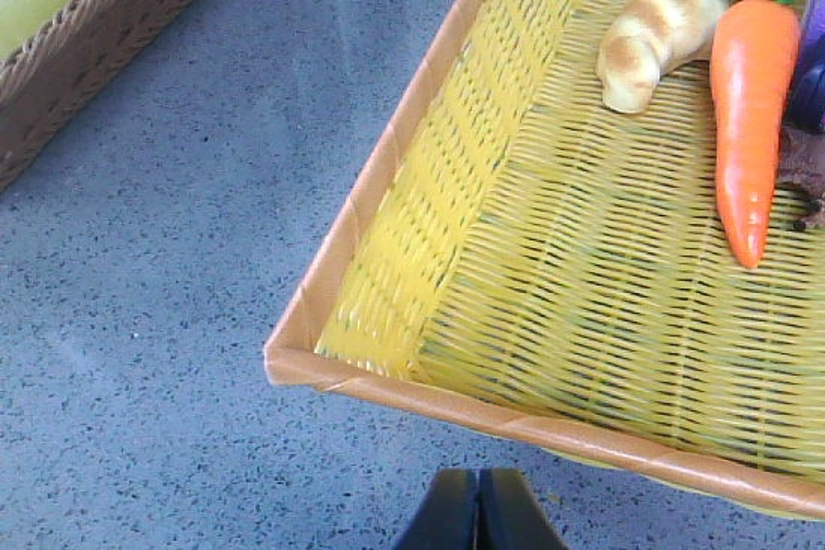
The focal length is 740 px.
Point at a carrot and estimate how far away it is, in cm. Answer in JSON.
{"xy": [756, 33], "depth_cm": 36.1}
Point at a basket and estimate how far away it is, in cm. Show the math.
Location: (92, 38)
Opposite edges: (35, 36), (94, 94)
Apparent size = sqrt((94 - 35)^2 + (94 - 36)^2) = 83 px
Physical size: about 4.3 cm
Distance from the camera = focal length * physical size / apparent size = 740 * 4.3 / 83 = 38.3 cm
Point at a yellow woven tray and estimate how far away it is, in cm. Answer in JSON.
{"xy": [522, 277], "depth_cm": 33.5}
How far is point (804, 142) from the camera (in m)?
0.360
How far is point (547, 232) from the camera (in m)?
0.351
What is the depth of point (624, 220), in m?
0.355
